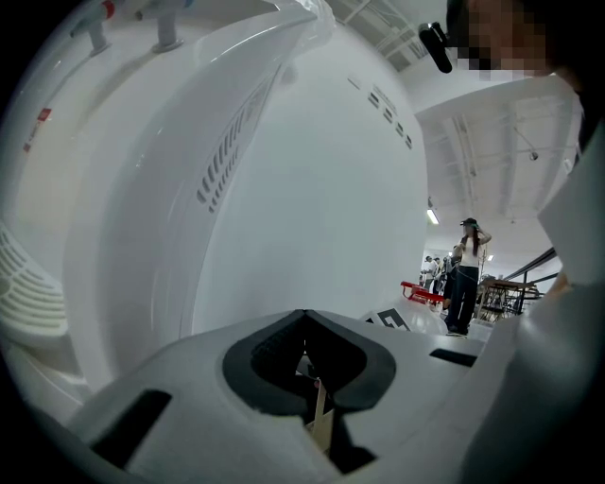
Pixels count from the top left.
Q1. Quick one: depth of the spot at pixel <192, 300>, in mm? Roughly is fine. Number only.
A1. 241

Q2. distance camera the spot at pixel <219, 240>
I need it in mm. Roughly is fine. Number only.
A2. 292

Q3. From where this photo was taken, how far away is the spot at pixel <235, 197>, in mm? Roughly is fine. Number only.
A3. 302

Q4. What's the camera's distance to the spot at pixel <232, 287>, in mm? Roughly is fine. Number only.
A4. 307

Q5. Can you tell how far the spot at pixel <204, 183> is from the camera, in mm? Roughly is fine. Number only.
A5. 134

